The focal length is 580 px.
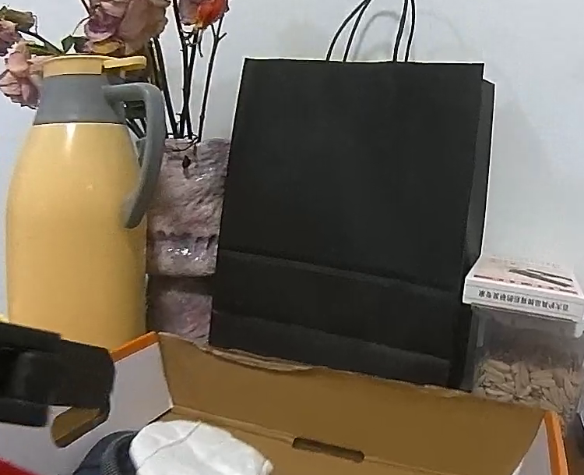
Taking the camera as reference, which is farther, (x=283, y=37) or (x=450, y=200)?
(x=283, y=37)

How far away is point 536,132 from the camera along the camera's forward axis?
557mm

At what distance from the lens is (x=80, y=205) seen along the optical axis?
0.481m

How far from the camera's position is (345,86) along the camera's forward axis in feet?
1.758

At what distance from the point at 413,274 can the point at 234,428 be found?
0.205 metres

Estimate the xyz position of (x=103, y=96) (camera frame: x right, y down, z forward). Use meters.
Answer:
(-0.169, -0.131, 0.496)

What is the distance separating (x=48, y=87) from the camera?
1.622 ft

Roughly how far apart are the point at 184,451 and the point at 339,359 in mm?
239

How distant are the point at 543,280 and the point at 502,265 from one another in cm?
5.8

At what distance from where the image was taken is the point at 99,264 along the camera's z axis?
19.42 inches

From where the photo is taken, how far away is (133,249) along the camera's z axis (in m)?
0.522

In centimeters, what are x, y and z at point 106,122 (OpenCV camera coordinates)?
(-16.6, -10.7, 50.1)

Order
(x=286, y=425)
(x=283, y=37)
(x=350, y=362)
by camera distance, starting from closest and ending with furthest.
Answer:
(x=286, y=425) < (x=350, y=362) < (x=283, y=37)

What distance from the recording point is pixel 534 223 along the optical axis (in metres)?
0.565

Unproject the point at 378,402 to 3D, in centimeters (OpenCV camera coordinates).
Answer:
(6.4, 12.1, 41.5)

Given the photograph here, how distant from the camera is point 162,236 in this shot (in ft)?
1.981

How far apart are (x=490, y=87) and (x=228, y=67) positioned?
0.334 metres

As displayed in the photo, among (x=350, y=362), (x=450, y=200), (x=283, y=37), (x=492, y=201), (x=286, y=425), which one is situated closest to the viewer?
(x=286, y=425)

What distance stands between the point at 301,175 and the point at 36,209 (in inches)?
9.74

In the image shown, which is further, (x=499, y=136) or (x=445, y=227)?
(x=499, y=136)

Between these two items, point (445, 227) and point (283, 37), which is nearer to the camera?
point (445, 227)

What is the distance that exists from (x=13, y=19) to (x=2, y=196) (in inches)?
14.36

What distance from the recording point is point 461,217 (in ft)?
1.576
